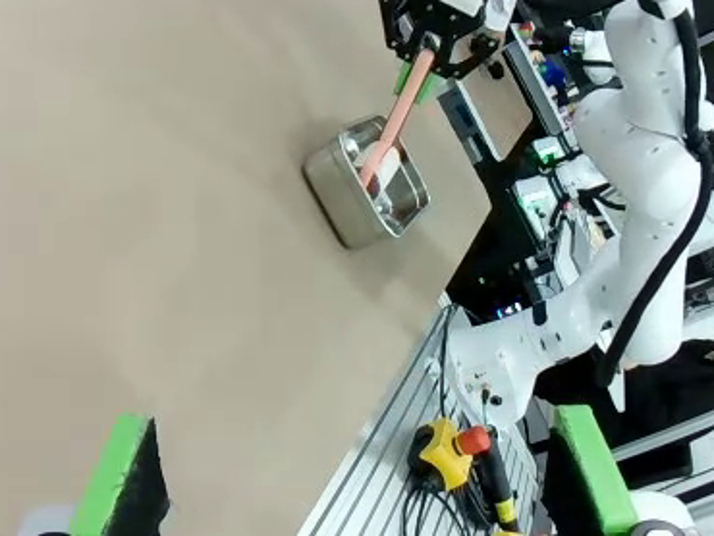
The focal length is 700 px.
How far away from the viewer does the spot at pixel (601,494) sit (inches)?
4.5 inches.

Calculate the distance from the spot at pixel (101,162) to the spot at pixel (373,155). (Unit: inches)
13.4 inches.

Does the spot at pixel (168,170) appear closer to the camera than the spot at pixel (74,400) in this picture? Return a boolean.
False

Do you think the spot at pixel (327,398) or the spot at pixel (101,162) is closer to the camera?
The spot at pixel (101,162).

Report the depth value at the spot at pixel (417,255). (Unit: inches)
34.6 inches.

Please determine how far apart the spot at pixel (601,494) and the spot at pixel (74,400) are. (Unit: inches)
12.7 inches.

